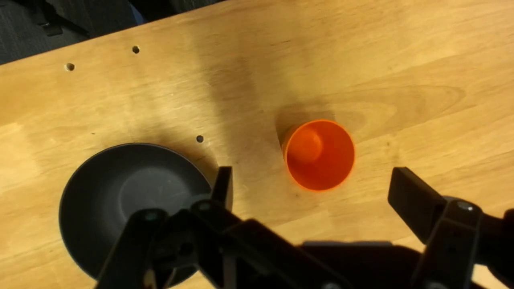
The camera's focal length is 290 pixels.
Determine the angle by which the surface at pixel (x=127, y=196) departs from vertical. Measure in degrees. 88
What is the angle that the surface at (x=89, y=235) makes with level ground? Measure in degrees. 66
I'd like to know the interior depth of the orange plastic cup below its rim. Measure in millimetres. 62
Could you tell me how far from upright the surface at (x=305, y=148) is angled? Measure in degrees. 87
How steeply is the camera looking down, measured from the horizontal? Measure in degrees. 81
